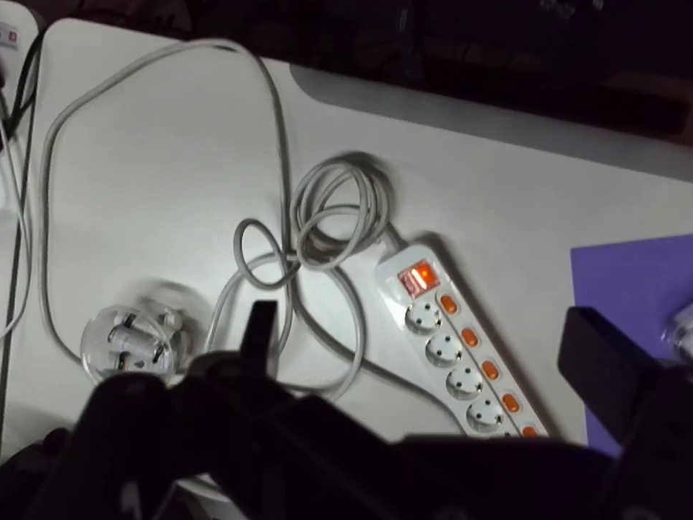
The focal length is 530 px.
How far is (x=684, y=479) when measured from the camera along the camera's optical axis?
8.1 cm

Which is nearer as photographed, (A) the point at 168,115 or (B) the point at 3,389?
(A) the point at 168,115

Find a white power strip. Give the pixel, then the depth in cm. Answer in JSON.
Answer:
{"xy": [471, 354], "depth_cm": 57.2}

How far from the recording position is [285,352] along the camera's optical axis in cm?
64.8

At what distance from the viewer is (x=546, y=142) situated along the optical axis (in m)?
0.56

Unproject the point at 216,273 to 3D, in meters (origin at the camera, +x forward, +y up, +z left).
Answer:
(0.646, -0.017, 0.161)

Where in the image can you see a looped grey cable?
(339, 216)

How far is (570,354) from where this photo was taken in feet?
0.52

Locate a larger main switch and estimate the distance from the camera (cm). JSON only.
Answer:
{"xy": [418, 278], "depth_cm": 56.5}

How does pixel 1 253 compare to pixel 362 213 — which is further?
pixel 1 253

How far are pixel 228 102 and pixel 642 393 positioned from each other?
22.28 inches

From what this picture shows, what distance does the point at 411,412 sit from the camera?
0.63m

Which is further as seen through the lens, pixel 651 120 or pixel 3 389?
pixel 651 120

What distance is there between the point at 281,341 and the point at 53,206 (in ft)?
1.13

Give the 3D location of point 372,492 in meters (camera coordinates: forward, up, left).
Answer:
(0.074, -0.032, -0.004)

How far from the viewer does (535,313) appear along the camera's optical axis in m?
0.59

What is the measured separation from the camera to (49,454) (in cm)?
68.9

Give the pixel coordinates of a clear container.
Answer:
[128, 346]

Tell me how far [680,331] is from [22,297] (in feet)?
2.57

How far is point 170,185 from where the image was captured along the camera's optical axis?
637mm

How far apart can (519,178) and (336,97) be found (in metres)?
0.22
